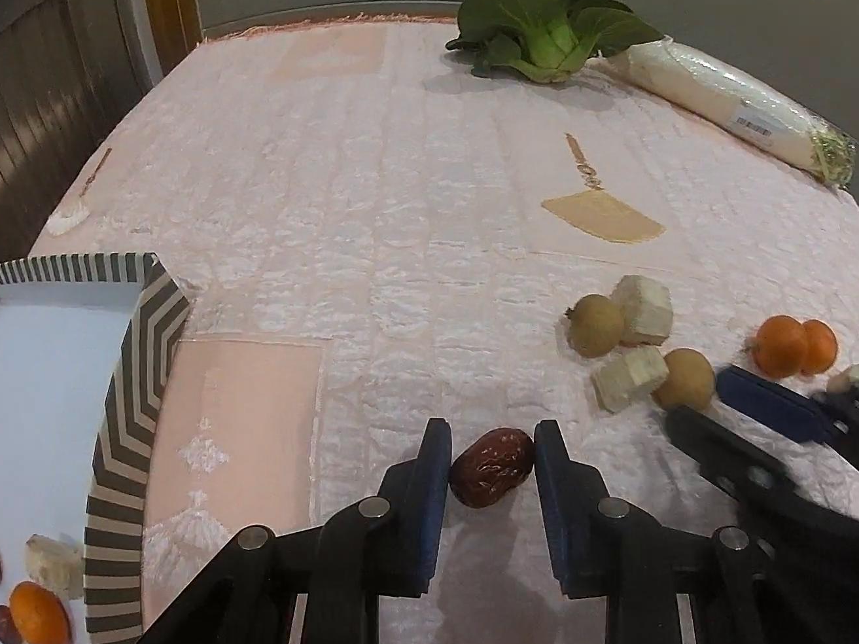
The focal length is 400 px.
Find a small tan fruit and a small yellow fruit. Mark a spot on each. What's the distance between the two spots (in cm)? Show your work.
Small tan fruit: pixel (595, 322), depth ~ 15.9 cm
Small yellow fruit: pixel (689, 384), depth ~ 15.0 cm
Offset in the image plane ~ 4.7 cm
Depth offset = 15.9 - 15.0 = 0.9 cm
Distance = sqrt(offset in the image plane**2 + depth offset**2) = sqrt(4.7**2 + 0.9**2) = 4.8 cm
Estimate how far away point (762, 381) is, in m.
0.139
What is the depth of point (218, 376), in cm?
13.9
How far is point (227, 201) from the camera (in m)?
0.185
